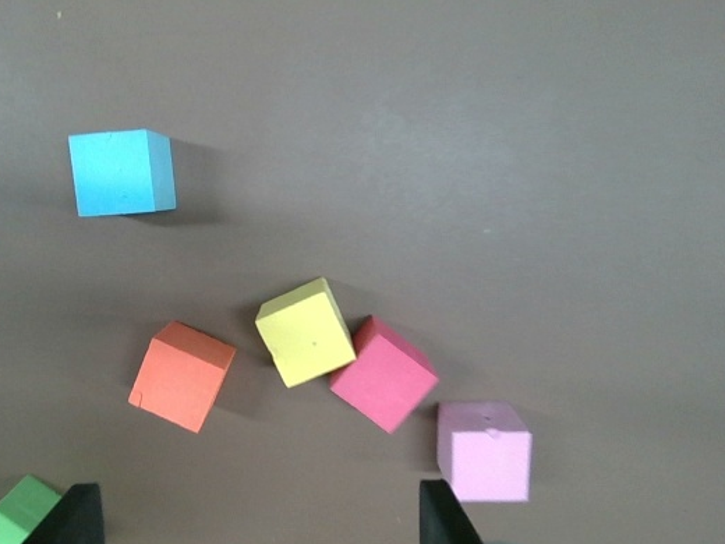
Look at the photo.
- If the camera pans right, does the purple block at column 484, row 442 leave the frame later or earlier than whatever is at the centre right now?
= later
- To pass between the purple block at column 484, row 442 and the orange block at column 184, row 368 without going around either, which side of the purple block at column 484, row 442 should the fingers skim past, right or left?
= left
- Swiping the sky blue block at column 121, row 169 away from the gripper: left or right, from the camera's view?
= left
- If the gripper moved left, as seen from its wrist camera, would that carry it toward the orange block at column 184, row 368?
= yes
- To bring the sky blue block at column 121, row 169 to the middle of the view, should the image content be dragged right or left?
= right
